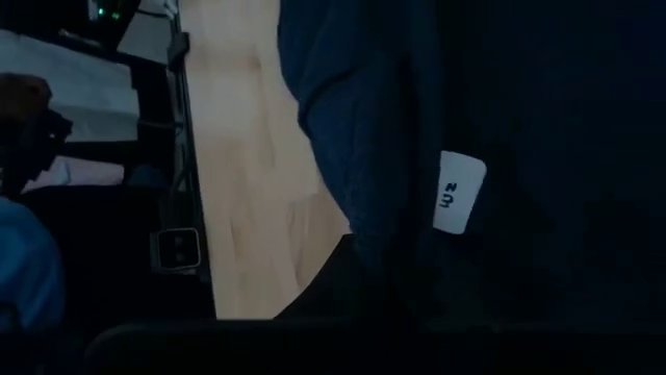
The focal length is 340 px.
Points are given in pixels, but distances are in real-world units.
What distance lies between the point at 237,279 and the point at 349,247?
27.8cm

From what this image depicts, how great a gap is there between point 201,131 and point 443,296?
386mm

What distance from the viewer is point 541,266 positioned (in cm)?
15.3

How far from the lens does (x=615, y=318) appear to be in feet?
0.46

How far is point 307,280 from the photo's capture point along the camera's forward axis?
0.880 ft

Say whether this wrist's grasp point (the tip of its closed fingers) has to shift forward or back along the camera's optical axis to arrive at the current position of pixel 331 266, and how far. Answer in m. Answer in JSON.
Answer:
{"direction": "back", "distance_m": 0.030}

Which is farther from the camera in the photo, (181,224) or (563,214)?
(181,224)

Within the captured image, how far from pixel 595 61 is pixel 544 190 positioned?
59 mm

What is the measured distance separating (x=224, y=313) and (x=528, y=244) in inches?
12.07

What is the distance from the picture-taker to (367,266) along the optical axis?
0.281ft

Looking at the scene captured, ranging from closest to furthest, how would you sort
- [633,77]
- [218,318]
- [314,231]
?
[633,77] → [314,231] → [218,318]

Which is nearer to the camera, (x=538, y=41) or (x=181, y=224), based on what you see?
(x=538, y=41)

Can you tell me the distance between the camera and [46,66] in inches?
75.96

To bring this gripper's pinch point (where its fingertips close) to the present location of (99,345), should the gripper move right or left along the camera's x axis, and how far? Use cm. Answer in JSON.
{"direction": "left", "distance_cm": 3.5}

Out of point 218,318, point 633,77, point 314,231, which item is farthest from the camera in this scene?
point 218,318

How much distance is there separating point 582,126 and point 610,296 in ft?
0.24

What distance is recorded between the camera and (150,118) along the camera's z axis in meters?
2.25

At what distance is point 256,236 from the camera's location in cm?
31.7

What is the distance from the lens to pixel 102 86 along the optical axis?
6.892ft

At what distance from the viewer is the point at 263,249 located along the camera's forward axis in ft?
1.01

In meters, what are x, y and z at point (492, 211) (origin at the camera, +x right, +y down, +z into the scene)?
(0.077, 0.011, 0.164)

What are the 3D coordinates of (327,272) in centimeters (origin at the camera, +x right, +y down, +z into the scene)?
(-0.2, 1.9, 7.6)

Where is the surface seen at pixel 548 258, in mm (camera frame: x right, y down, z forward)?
(98, 32, 152)

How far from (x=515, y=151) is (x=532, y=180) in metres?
0.02

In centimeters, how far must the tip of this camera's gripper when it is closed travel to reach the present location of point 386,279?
2.9

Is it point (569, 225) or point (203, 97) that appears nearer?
point (569, 225)

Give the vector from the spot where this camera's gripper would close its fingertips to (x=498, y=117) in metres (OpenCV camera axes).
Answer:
(0.071, -0.054, 0.058)
